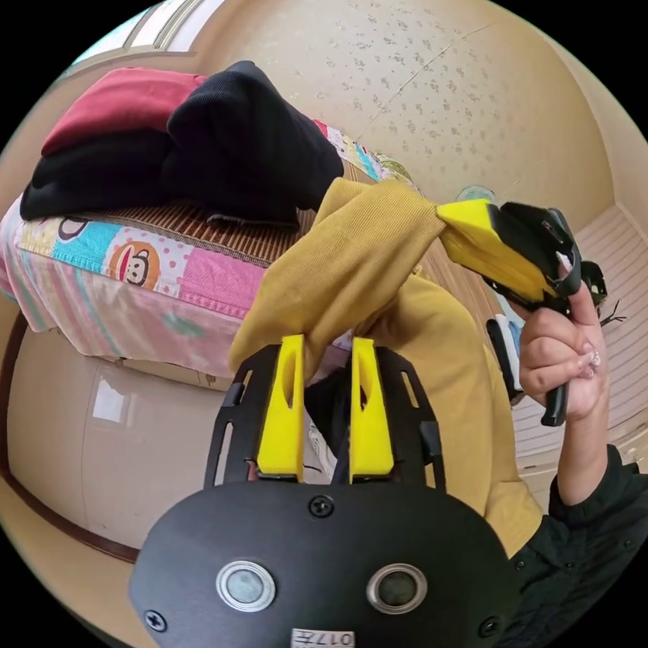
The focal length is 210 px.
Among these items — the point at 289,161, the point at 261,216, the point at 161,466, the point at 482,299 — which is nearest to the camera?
the point at 289,161

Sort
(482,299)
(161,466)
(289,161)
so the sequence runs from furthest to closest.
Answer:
(482,299) → (161,466) → (289,161)

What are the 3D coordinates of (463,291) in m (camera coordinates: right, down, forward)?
(0.592, -0.151, 0.782)

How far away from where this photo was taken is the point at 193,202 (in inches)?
9.93

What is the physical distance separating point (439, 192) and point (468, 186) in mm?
282

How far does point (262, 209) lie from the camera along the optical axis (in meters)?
0.273

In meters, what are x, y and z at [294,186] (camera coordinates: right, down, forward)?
(-0.038, -0.169, 0.229)

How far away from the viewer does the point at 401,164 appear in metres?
1.325

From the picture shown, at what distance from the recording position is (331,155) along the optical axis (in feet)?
0.850

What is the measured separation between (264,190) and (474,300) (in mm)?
988

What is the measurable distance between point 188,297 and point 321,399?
339 mm

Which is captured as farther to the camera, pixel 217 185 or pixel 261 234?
pixel 261 234

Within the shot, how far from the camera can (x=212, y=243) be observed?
265 millimetres

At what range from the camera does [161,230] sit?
0.748 ft

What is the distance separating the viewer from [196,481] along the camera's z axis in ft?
1.775

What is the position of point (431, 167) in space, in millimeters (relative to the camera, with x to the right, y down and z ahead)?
(829, -1260, 1284)

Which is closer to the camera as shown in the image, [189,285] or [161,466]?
[189,285]

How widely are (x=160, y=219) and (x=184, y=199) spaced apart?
47 millimetres

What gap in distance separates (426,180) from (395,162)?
35.1cm

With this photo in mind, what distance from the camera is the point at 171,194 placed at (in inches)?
8.77

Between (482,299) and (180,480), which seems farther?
(482,299)

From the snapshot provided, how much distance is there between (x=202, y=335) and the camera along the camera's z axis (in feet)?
0.980

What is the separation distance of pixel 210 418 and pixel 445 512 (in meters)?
0.845
